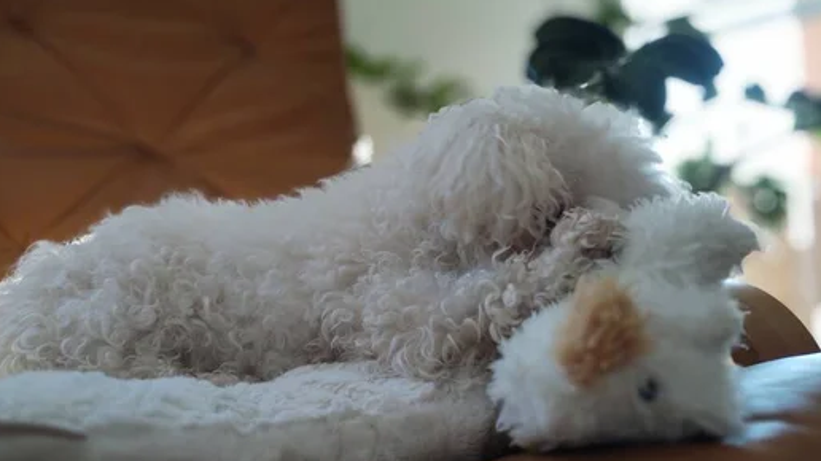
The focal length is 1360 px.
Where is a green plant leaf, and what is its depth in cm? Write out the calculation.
Position in the image: (579, 38)
Edge pixels: (536, 29), (624, 48)
Size in pixels = √((624 − 536)² + (48 − 29)²) = 90 px
Physical size ≈ 9.8 cm
Depth = focal length × physical size ÷ size in pixels = 1360 × 9.8 ÷ 90 = 148.1 cm
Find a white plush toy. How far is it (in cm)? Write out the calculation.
Position in the image: (635, 339)
Edge pixels: (524, 447), (747, 228)
Size in pixels = √((747 − 524)² + (447 − 228)²) = 313 px
Physical size ≈ 20.2 cm
Depth = focal length × physical size ÷ size in pixels = 1360 × 20.2 ÷ 313 = 87.8 cm
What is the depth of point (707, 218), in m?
0.944
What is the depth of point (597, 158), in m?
1.028
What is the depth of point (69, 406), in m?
0.870
